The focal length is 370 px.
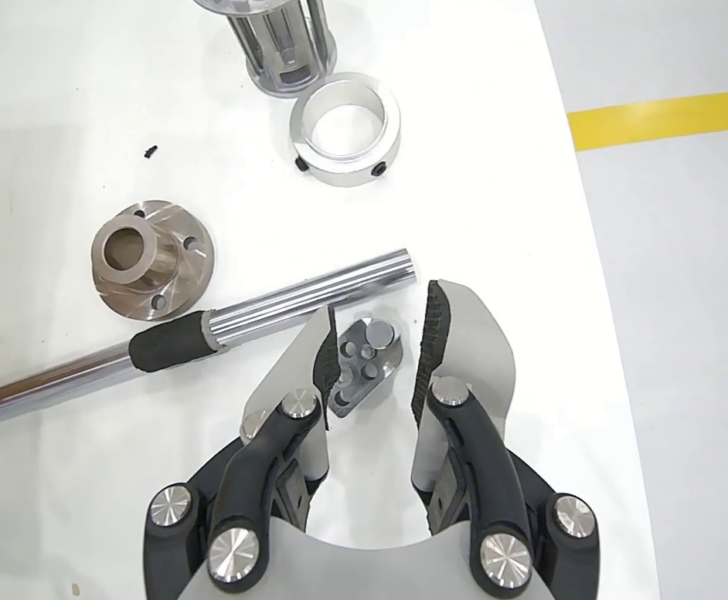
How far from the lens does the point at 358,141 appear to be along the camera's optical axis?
0.581 ft

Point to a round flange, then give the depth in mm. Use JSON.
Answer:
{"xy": [152, 266], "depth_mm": 153}

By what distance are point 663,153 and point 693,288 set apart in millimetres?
339

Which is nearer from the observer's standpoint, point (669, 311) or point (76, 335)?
point (76, 335)

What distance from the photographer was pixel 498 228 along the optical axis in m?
0.164

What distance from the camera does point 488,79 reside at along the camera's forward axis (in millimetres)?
176

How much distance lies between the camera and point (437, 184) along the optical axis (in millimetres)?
171

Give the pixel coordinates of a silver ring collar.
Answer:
(345, 127)

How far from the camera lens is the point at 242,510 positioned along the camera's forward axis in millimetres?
64

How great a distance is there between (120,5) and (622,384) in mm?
327

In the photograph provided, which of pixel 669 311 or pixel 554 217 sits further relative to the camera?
pixel 669 311

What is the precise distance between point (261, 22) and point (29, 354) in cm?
18.2

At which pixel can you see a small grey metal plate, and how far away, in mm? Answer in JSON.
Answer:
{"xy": [369, 361], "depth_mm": 149}

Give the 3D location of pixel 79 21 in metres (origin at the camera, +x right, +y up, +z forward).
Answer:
(-0.164, 0.160, 0.208)

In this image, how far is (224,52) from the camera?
0.635 feet

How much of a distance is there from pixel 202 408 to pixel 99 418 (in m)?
0.048

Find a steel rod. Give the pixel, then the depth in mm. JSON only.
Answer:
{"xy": [182, 340], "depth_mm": 155}

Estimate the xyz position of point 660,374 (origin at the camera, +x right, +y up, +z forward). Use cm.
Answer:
(64.2, -16.4, 74.0)

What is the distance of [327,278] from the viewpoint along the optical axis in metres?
0.158

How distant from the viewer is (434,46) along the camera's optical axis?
0.182 m
